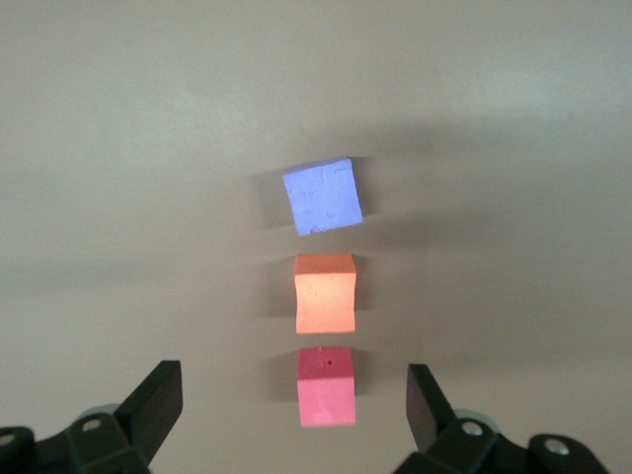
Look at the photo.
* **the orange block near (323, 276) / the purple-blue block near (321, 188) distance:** 8.6 centimetres
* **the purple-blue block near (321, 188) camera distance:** 34.5 centimetres
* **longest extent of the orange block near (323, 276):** 8.1 centimetres
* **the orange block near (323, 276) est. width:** 5.6 centimetres
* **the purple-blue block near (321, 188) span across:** 6.1 centimetres
